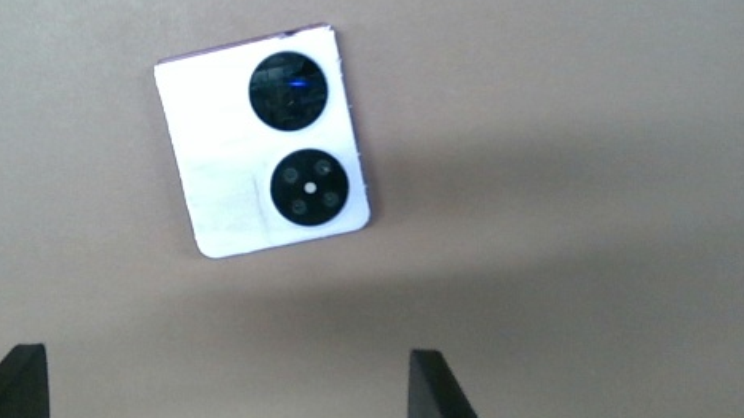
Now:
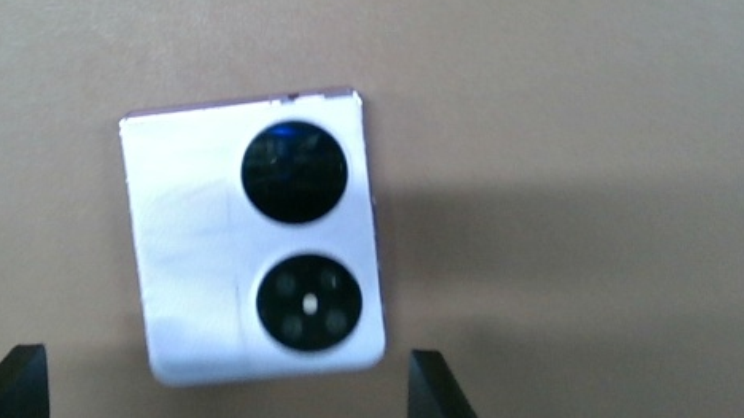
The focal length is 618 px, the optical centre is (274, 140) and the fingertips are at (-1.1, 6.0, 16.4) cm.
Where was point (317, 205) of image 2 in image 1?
[308, 114]
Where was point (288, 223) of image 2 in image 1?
[288, 130]
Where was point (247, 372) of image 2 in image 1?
[268, 243]
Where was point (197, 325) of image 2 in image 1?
[229, 211]
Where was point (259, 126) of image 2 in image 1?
[259, 58]
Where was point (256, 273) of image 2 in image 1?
[268, 168]
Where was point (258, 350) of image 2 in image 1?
[275, 226]
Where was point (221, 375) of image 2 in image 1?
[250, 248]
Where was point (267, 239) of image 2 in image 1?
[274, 143]
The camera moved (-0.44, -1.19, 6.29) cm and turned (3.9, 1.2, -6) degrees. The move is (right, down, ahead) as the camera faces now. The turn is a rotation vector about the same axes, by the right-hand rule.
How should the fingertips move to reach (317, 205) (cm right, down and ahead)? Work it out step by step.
In image 1: (308, 114)
Lens distortion: small
Without the rotation = (308, 114) rotated by (-3.9, -1.2, 6) degrees = (295, 159)
Parallax in y = 159 - 205 = -46 px
Pixels from centre = 159 - 140 = 19 px
Depth = (focal length * move down - pixels from centre * move ahead) / parallax = (618 * (-1.19) - 19 * 6.29) / (-46) = (-735.42 - 119.51) / (-46) = -854.93 / (-46) = 18.6 cm
Right of the camera = (x - centre x) * depth / focal length = (317 - 274) * 18.6 / 618 = 1.3 cm
Down from the camera = (y - centre y) * depth / focal length = (205 - 140) * 18.6 / 618 = 2.0 cm
Offset = (right, down, depth) - fingertips = (1.3, 2.0, 18.6) - (-1.1, 6.0, 16.4) = (2.4, -4.0, 2.2) cm
Between the fingers? no
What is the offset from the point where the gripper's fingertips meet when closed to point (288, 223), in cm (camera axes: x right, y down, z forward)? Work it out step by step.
In image 1: (288, 130)
Lens distortion: small
Without the rotation = (288, 130) rotated by (-3.9, -1.2, 6) degrees = (274, 173)
Parallax in y = 173 - 223 = -50 px
Pixels from centre = 173 - 140 = 33 px
Depth = (focal length * move down - pixels from centre * move ahead) / parallax = (618 * (-1.19) - 33 * 6.29) / (-50) = (-735.42 - 207.57) / (-50) = -942.99 / (-50) = 18.9 cm
Right of the camera = (x - centre x) * depth / focal length = (288 - 274) * 18.9 / 618 = 0.4 cm
Down from the camera = (y - centre y) * depth / focal length = (223 - 140) * 18.9 / 618 = 2.5 cm
Offset = (right, down, depth) - fingertips = (0.4, 2.5, 18.9) - (-1.1, 6.0, 16.4) = (1.5, -3.5, 2.5) cm
Between the fingers? no
